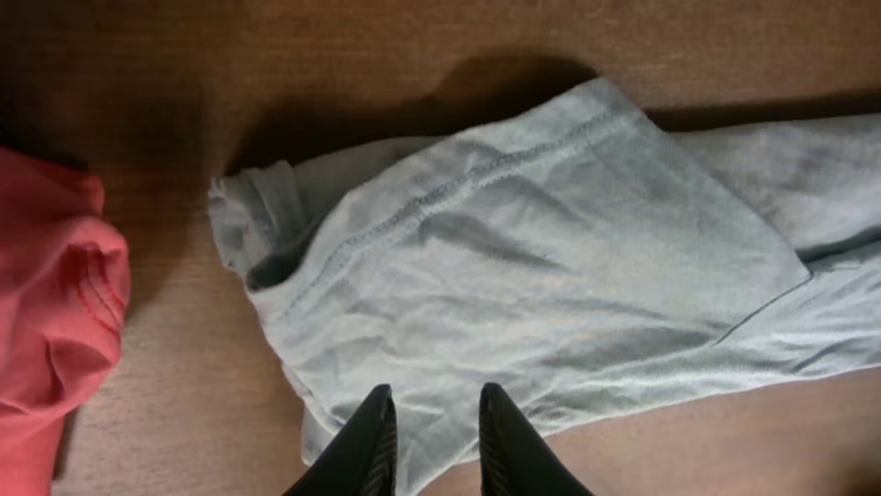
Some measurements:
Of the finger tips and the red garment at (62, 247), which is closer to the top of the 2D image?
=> The red garment at (62, 247)
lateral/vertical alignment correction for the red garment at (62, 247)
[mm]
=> Left by 87 millimeters; up by 27 millimeters
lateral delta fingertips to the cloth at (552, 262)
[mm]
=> Right by 49 millimeters
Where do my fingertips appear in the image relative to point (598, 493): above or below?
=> Above
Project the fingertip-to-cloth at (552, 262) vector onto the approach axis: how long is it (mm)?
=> About 102 millimeters
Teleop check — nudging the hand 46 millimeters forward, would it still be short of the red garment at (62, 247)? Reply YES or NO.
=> NO
